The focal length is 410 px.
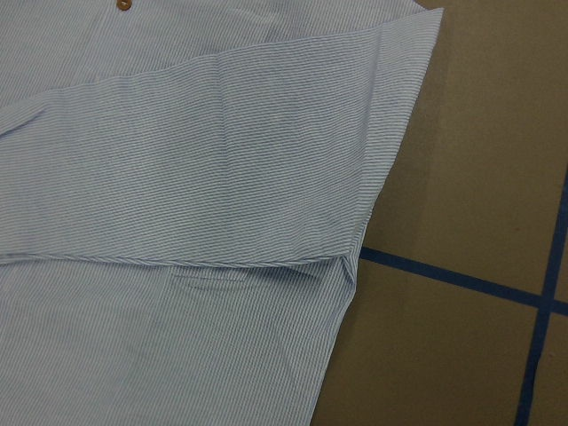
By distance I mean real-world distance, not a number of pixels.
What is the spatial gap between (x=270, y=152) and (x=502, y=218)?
0.20 metres

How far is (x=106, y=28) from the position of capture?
0.36 m

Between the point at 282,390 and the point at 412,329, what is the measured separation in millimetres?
111

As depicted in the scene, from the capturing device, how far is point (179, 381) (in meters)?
0.31

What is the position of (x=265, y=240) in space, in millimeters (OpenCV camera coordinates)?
(-15, 22, 321)

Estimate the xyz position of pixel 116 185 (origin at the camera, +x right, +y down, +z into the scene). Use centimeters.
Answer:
(-13.7, -2.2, 33.5)

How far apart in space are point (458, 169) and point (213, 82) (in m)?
0.22

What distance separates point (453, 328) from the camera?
1.057 feet

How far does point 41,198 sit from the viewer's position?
330 mm

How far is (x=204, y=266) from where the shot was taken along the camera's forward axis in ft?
1.06

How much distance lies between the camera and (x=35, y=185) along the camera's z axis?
1.095ft

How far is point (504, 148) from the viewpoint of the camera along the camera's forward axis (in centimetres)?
34.1

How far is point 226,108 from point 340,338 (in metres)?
0.21

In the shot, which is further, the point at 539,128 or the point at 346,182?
the point at 539,128

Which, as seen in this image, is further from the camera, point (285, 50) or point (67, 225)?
point (285, 50)

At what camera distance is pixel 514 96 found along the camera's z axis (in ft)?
1.14

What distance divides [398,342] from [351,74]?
0.724 ft

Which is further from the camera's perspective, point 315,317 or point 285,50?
point 285,50

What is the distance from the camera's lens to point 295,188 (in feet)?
1.08

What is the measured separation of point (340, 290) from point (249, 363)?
90 mm

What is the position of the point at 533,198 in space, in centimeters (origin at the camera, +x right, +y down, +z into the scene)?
(20.3, -1.1, 33.5)
